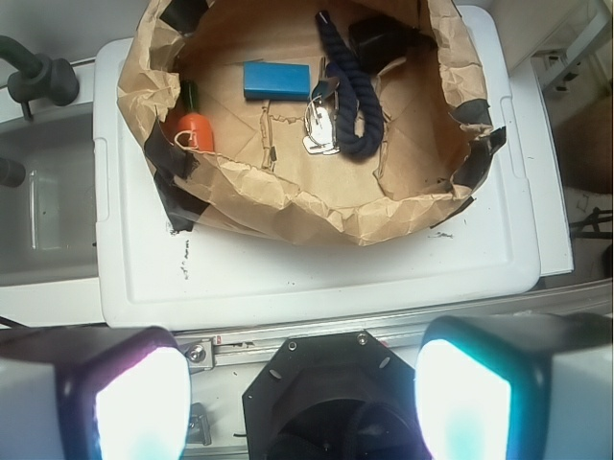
Can the camera see the blue block right now? Answer: Yes
How far does the camera sit from the point at <240, 86> in mm? Answer: Close to 307 mm.
